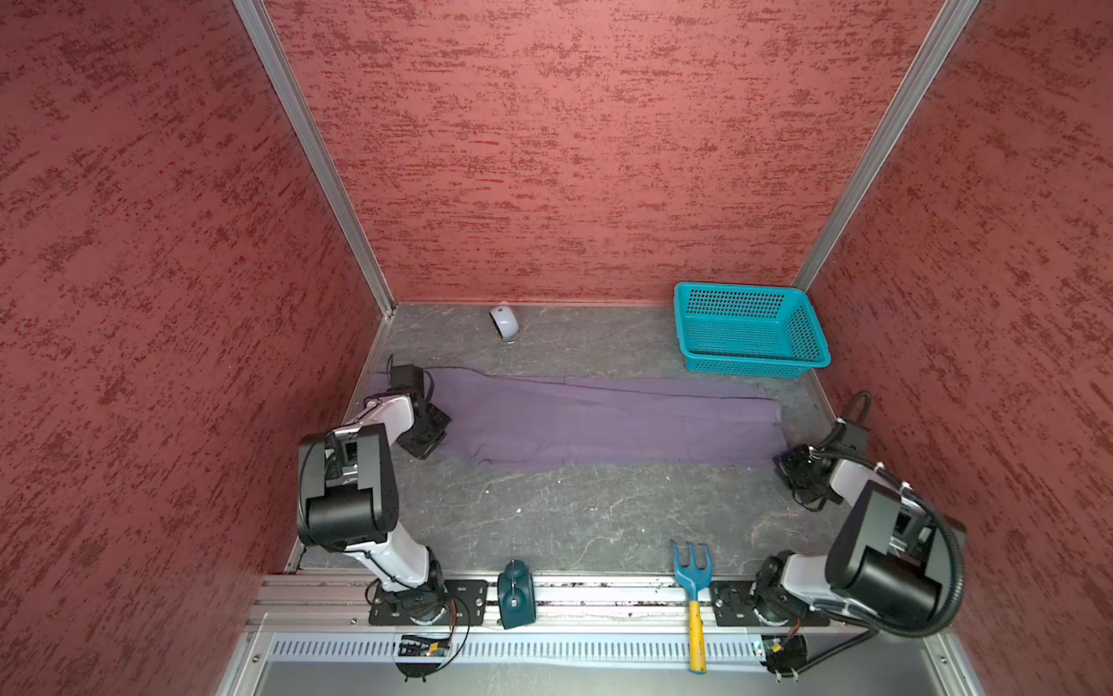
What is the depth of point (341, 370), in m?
1.037
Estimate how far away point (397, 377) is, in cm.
78.5
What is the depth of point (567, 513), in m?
0.863
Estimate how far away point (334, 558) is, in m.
0.807
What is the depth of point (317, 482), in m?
0.474
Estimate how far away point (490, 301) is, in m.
1.271
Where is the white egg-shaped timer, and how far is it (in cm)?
(503, 317), 108.9 cm
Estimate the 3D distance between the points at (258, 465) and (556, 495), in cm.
55.7
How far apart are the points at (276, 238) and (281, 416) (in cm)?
34.3
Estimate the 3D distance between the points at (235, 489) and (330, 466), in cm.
34.1
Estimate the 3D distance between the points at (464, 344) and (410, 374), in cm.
37.0
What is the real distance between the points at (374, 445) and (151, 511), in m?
0.356
